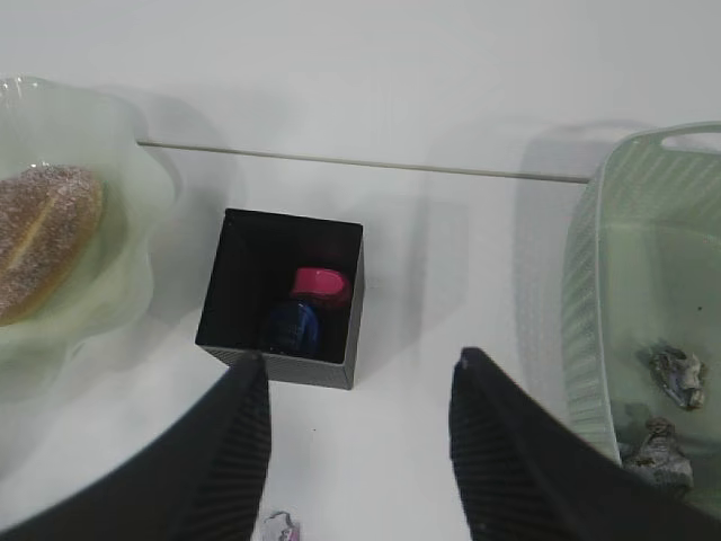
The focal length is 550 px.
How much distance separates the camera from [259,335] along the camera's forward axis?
357mm

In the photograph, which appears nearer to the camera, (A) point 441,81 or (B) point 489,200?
(B) point 489,200

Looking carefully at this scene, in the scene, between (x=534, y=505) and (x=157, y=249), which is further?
(x=157, y=249)

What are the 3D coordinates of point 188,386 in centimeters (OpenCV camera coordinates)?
(-11.2, 8.9, 35.9)

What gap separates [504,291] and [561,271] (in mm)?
43

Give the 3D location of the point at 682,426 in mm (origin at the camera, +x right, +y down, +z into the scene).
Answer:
(197, 109, 343)

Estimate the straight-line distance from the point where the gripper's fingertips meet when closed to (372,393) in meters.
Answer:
0.244

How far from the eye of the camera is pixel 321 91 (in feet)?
1.430

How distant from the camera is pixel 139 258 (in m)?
0.342

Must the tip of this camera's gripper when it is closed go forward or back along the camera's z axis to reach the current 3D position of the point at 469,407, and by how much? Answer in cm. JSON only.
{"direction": "back", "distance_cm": 1.8}

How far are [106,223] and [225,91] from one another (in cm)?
13.6

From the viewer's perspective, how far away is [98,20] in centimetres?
46.3

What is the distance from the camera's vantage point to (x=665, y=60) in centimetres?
44.2

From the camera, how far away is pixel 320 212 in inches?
15.78

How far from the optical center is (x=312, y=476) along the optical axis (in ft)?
1.113

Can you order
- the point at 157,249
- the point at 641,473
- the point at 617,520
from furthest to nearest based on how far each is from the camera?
the point at 157,249 → the point at 641,473 → the point at 617,520

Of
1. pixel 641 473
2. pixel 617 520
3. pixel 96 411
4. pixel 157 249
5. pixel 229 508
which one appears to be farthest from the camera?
pixel 157 249

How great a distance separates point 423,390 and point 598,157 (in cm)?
21.7

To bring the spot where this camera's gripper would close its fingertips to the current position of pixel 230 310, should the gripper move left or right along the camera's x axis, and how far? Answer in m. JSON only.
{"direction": "left", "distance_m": 0.070}

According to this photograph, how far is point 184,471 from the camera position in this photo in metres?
0.075

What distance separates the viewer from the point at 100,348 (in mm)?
369

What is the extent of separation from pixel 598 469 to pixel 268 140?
0.380 metres

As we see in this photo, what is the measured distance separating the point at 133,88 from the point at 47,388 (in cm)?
24.0

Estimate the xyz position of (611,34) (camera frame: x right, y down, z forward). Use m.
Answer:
(0.201, -0.173, 0.451)

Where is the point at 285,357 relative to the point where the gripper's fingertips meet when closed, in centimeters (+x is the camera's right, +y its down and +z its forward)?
(-3.5, 2.6, 14.1)

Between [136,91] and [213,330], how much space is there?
0.836 ft

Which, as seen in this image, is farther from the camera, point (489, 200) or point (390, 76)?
point (390, 76)
